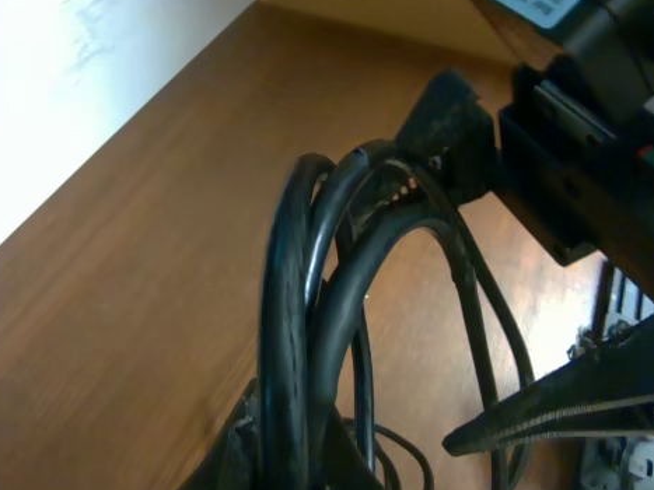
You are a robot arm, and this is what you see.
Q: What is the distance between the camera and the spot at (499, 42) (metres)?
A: approx. 0.819 metres
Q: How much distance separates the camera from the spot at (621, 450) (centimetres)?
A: approx. 45.2 centimetres
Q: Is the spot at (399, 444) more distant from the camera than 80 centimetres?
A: no
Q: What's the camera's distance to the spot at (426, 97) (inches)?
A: approx. 7.2 inches
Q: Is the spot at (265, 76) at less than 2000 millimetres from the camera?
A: yes
